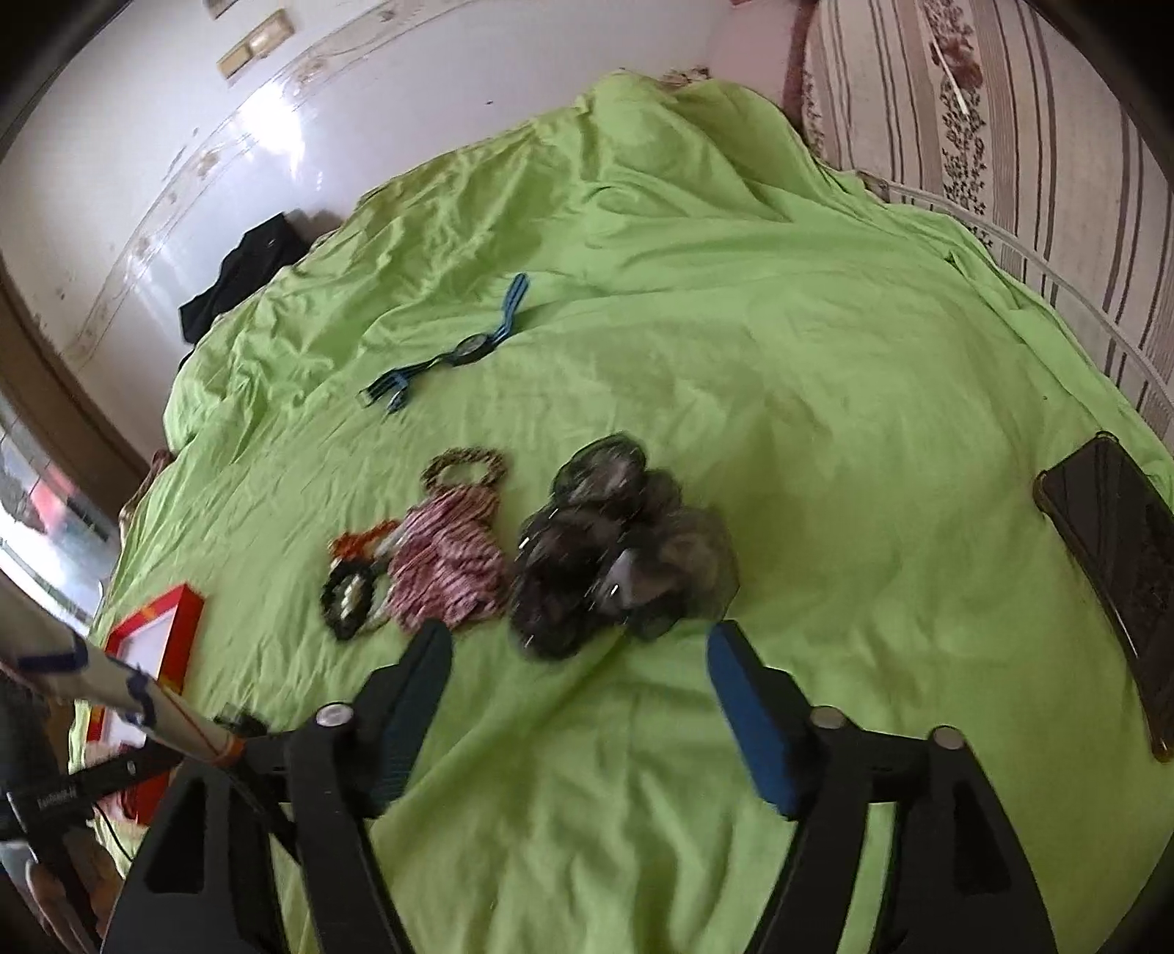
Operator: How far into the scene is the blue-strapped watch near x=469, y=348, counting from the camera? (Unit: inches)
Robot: approx. 16.5 in
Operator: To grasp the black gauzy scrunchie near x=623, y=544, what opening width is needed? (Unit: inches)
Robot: approx. 3.0 in
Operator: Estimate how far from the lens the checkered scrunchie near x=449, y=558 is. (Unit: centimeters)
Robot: approx. 22.3 cm
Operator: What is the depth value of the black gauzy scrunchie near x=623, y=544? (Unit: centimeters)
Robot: approx. 15.3 cm
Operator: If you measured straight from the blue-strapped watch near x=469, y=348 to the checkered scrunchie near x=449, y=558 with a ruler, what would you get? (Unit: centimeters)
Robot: approx. 27.1 cm
